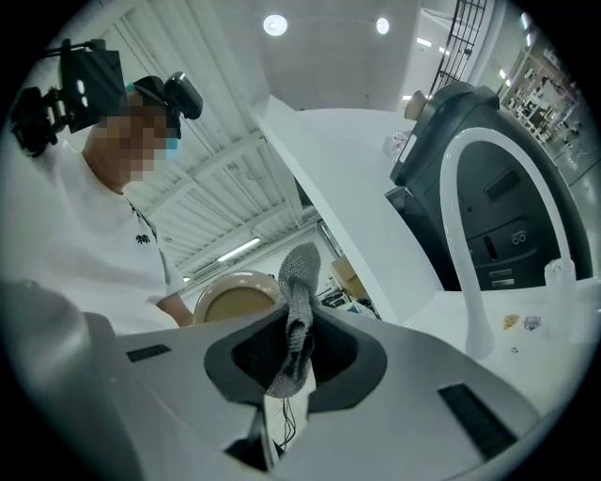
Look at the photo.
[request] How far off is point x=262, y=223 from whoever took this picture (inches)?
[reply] 120.3 in.
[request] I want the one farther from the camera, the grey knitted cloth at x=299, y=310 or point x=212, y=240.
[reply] Point x=212, y=240.
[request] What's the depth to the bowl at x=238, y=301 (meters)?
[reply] 0.107 m.
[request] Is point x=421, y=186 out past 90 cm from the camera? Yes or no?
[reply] No.
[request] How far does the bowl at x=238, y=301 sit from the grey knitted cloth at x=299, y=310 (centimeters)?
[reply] 5.4 cm.
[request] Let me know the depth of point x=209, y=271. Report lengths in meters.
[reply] 3.399 m.
